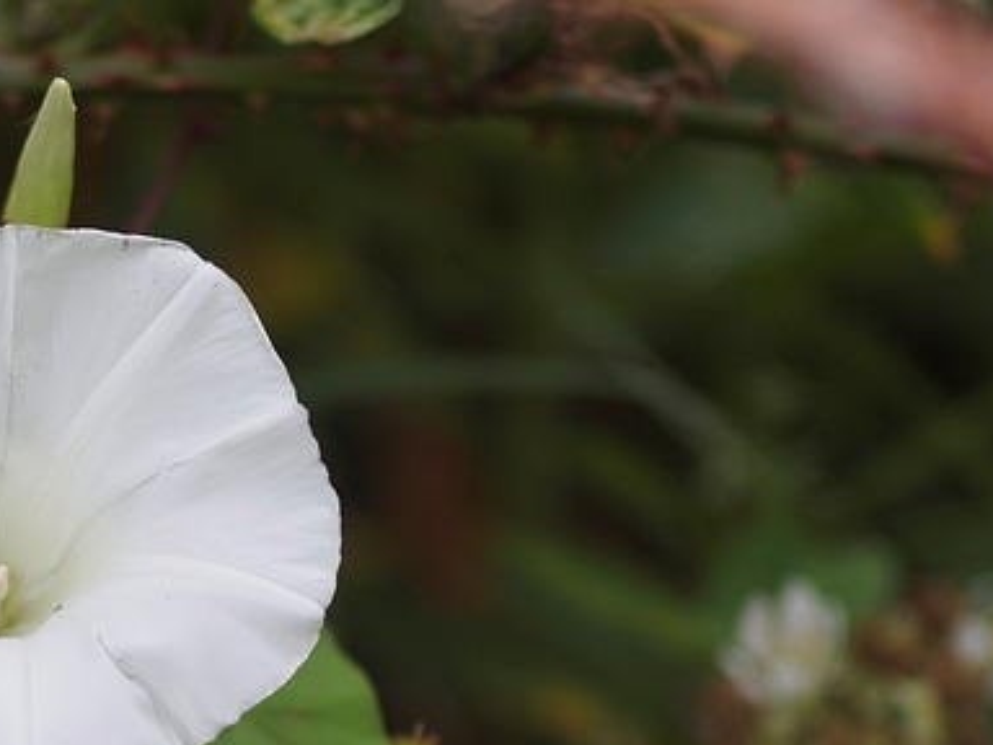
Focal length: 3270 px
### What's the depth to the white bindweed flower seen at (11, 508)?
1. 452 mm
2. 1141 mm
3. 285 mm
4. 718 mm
3. 285 mm

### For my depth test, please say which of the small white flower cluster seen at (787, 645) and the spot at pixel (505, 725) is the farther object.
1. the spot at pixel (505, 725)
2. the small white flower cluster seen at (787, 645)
1. the spot at pixel (505, 725)

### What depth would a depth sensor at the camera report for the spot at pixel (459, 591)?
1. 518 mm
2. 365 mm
1. 518 mm

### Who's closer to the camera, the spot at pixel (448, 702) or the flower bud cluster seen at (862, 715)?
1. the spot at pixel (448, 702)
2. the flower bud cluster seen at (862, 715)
2. the flower bud cluster seen at (862, 715)

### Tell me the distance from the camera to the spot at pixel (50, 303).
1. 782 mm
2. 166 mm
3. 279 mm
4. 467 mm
3. 279 mm

